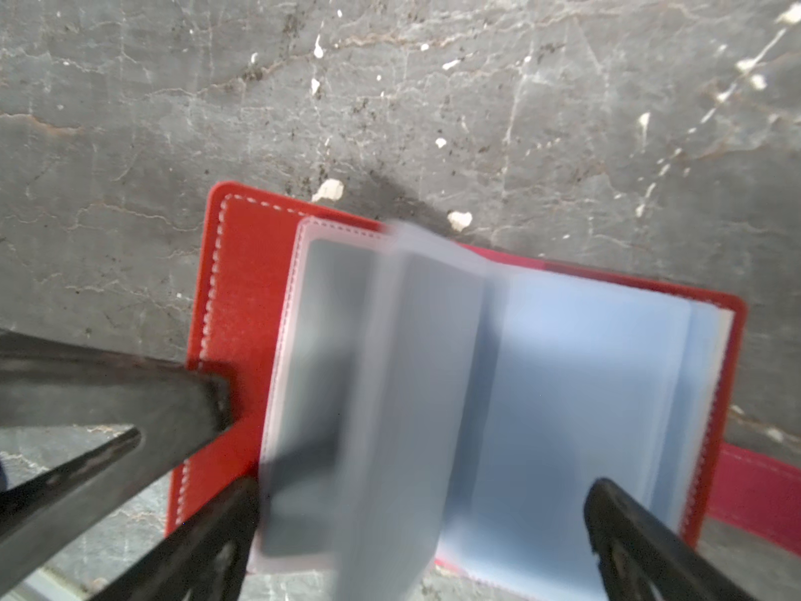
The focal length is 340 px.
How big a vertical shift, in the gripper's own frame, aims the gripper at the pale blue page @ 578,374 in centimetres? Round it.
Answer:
2 cm up.
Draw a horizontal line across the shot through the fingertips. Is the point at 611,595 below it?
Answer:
Yes.
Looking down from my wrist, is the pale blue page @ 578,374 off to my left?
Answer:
No.
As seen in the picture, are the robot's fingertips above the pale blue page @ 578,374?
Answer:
No.
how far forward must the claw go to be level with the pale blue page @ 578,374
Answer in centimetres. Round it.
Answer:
2 cm.
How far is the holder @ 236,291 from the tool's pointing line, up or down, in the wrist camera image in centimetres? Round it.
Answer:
5 cm up.
